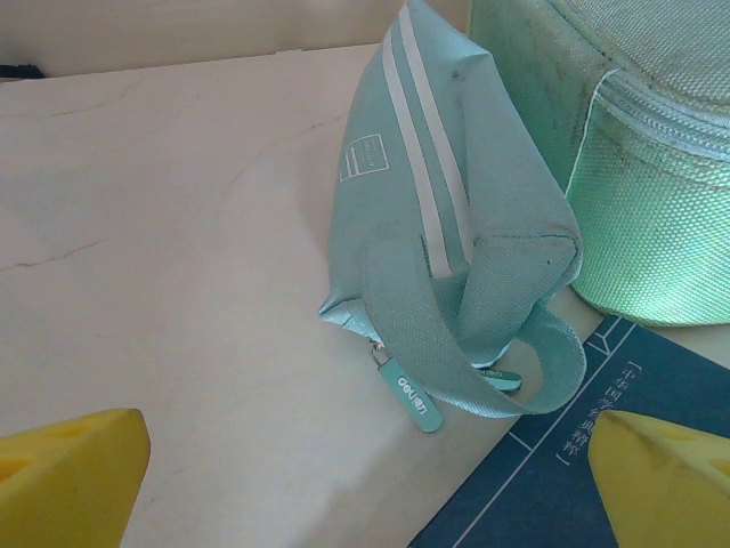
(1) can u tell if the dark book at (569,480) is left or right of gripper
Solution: Right.
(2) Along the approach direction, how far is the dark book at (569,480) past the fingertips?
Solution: 2.8 cm.
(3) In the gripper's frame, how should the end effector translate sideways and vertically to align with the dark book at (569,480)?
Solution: Right 6.4 cm, down 4.9 cm.
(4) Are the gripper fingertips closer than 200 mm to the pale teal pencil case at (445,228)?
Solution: Yes.
